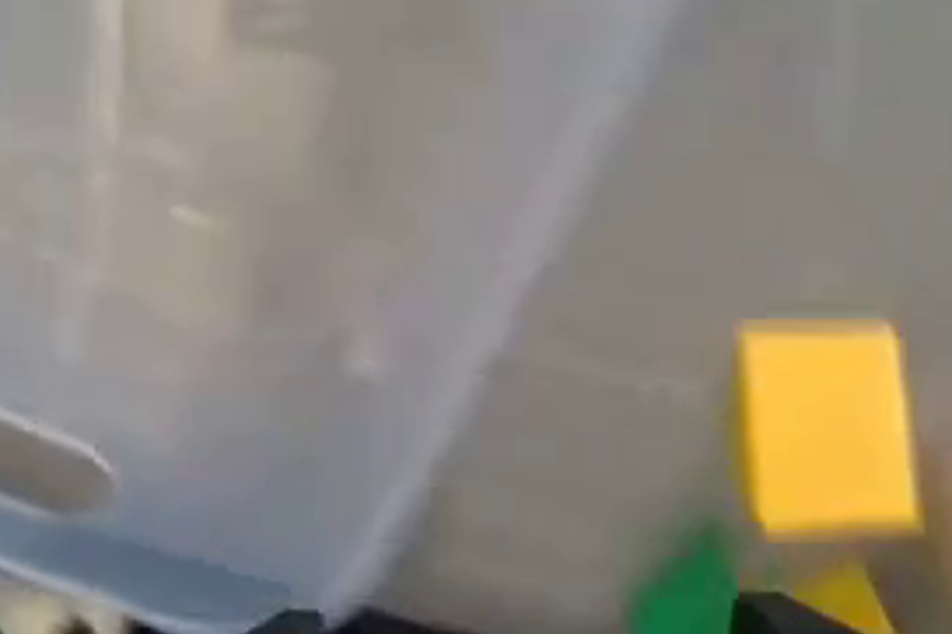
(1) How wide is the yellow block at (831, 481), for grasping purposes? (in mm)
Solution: 31
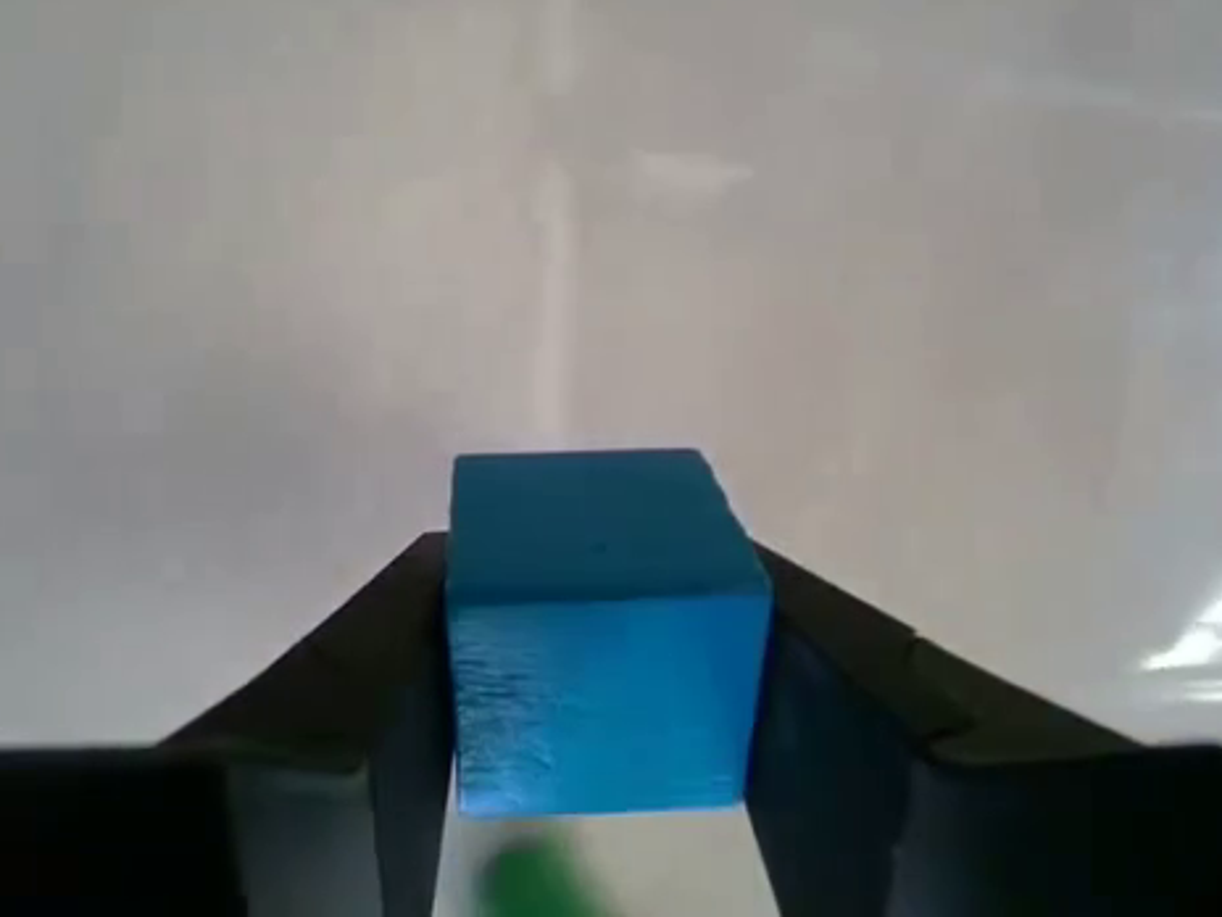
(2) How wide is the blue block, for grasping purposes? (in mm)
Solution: 31
